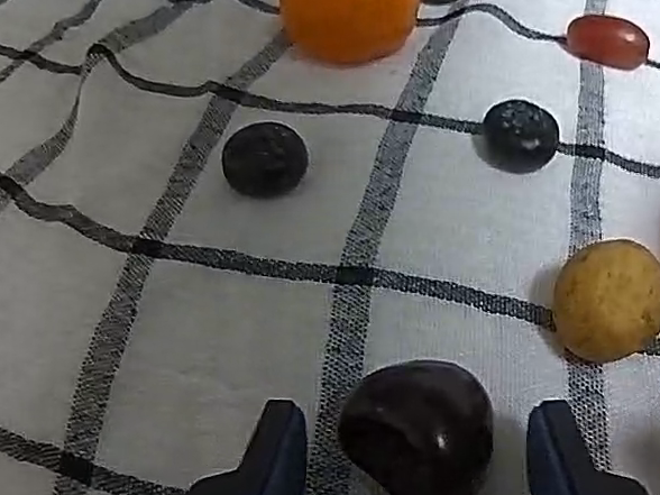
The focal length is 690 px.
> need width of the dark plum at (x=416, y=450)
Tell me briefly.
My estimate is 29 mm.
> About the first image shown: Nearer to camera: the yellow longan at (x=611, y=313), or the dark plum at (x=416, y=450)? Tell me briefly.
The dark plum sits closer.
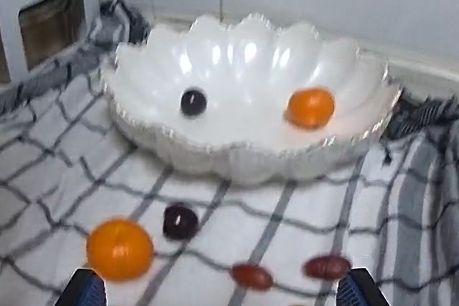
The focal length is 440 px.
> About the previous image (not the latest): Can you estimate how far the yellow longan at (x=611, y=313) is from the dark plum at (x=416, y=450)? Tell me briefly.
Best guess: 52 mm.
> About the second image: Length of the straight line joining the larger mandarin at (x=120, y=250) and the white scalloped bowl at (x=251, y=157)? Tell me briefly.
About 109 mm.
